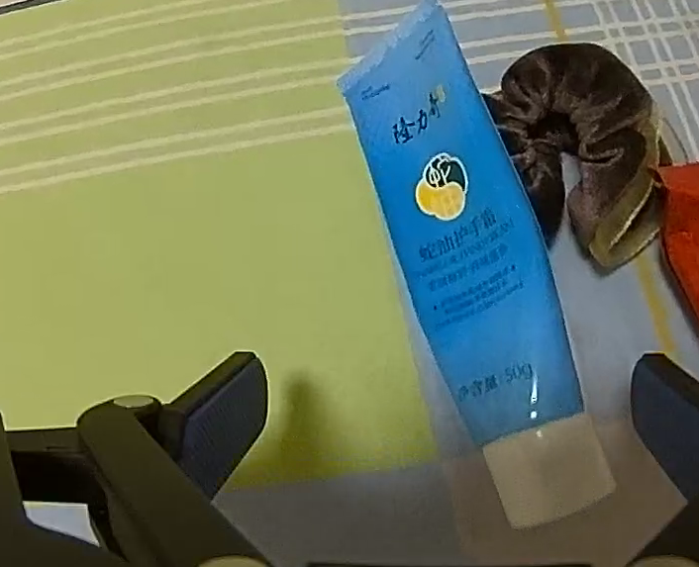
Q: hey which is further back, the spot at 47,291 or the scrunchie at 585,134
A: The spot at 47,291
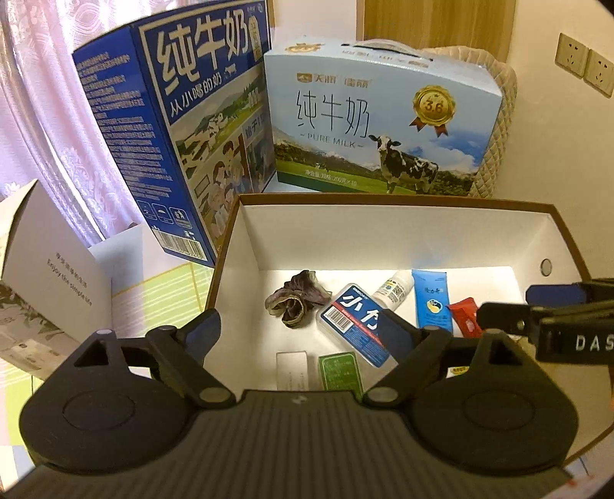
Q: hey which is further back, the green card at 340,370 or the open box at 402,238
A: The open box
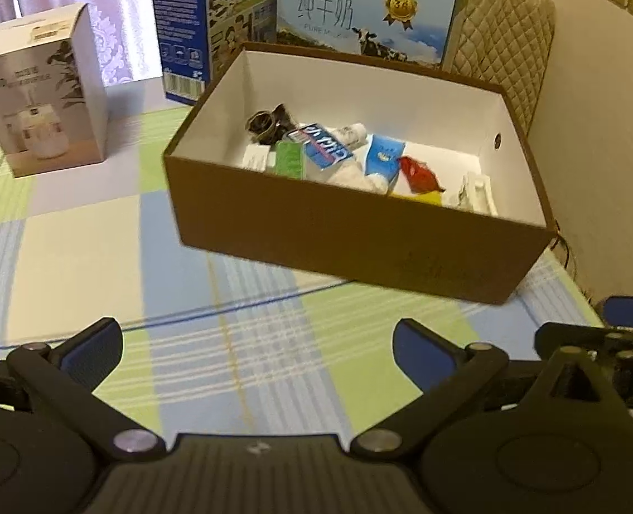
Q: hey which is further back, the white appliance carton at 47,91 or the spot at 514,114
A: The spot at 514,114
